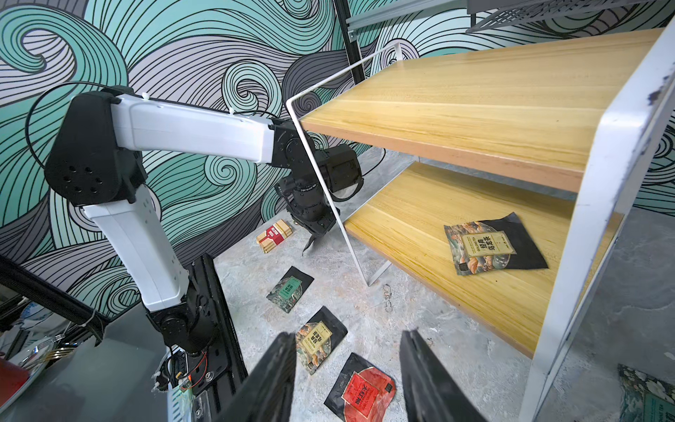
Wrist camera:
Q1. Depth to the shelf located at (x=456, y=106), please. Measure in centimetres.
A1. ~18.7 centimetres

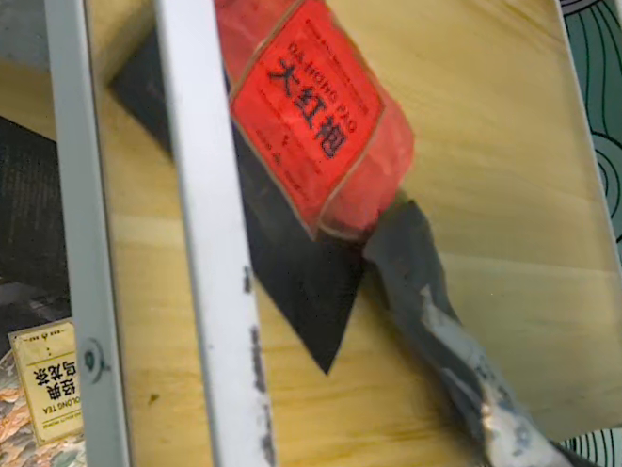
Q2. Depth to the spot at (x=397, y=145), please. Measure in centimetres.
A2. ~19.0 centimetres

